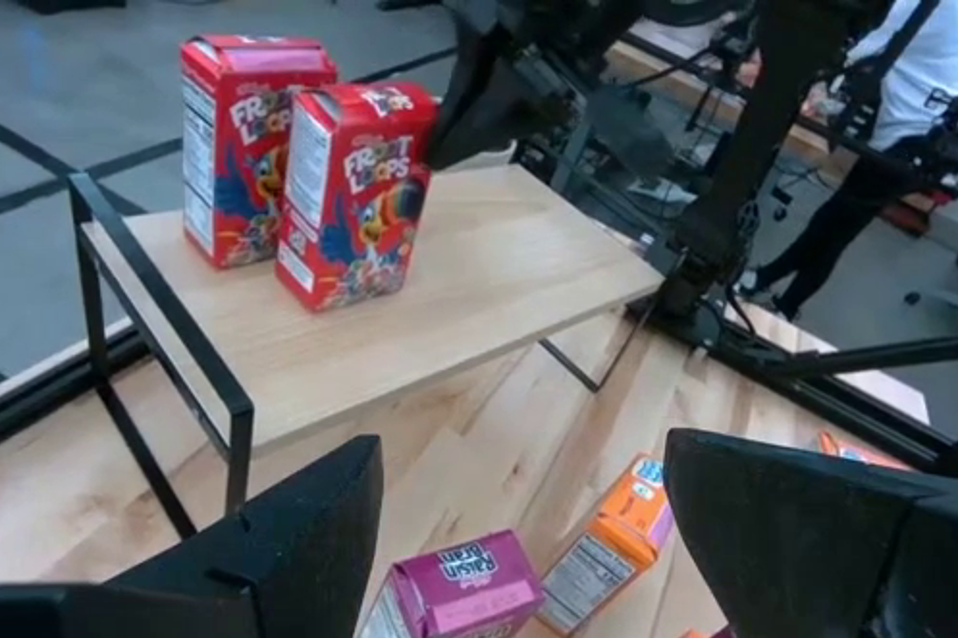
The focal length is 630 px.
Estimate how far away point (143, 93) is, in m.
2.355
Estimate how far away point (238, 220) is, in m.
0.368
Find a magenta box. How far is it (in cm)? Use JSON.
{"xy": [461, 596], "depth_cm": 30.5}
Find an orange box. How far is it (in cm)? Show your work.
Location: (615, 542)
Edges: (580, 522), (638, 573)
Span in pixels = √((638 − 580)² + (573 − 522)²) = 77 px
Actual span ≈ 4.3 cm
Distance = focal length × actual span ÷ span in pixels = 630 × 4.3 ÷ 77 = 35.2 cm
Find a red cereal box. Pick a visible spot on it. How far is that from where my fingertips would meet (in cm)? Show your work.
Where the fingertips would meet: pixel (522, 460), depth ≈ 11.0 cm
Red cereal box: pixel (363, 124), depth ≈ 31.6 cm
Forward = object depth − fingertip depth = 31.6 − 11.0 = 20.6 cm
Right of the fingertips ≈ -6.2 cm
Down from the fingertips ≈ -13.5 cm
Straight-line distance = √(forward² + right² + down²) = √(20.6² + (-6.2)² + (-13.5)²) = 25.4 cm
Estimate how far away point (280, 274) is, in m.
0.392
